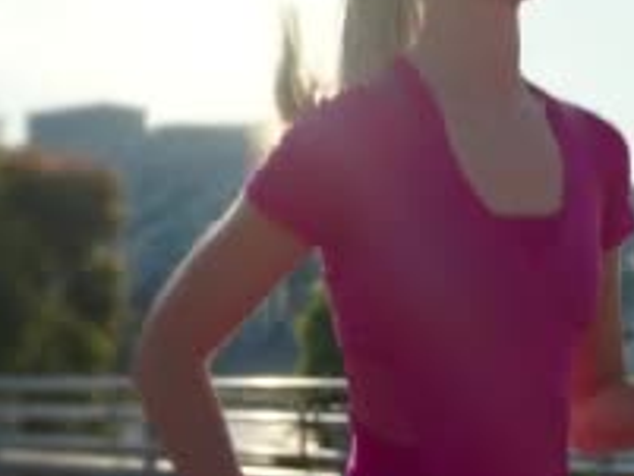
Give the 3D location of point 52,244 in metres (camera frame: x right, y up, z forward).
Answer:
(-4.95, -0.10, 35.31)

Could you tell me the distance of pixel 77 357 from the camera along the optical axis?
3273cm

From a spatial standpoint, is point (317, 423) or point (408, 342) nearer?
point (408, 342)

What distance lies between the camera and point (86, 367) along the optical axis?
32.8 meters

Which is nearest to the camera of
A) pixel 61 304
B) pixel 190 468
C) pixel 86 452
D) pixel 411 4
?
pixel 190 468

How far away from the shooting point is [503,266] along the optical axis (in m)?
1.80

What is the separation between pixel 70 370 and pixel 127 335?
7236 mm

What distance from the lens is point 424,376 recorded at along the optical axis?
176 centimetres

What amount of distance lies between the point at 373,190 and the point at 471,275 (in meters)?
0.13

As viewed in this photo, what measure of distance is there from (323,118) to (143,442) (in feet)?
42.0

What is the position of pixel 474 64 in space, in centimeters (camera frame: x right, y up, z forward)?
(17, 19, 195)

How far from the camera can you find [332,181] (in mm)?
1778

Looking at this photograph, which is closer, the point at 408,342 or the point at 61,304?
the point at 408,342

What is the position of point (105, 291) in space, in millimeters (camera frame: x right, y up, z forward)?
(-3994, -1009, 35643)

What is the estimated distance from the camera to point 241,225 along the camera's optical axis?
70.0 inches

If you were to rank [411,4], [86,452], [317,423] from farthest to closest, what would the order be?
[86,452], [317,423], [411,4]

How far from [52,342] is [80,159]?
17.6 feet

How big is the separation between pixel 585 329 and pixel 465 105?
0.89 ft

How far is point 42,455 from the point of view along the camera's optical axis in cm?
1567

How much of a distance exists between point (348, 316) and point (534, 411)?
21cm

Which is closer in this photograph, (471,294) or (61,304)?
(471,294)

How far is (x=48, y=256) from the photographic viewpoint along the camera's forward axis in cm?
3347

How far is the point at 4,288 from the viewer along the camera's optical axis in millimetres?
31191
